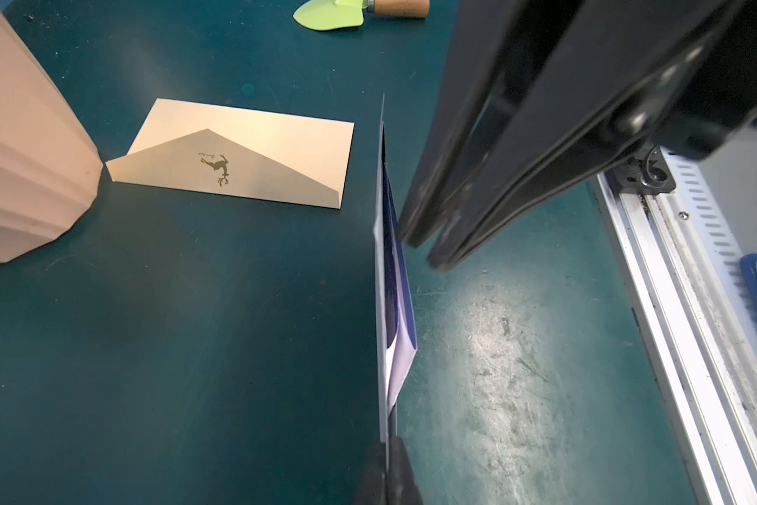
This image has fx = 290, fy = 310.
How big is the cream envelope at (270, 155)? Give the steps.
Physical size: about 21.1 cm
Edge pixels: (135, 139), (346, 165)
Size in the image = sqrt((346 - 135)^2 + (165 - 139)^2) = 213 px
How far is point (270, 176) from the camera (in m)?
0.27
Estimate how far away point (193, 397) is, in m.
0.21
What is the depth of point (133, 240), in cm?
25.1
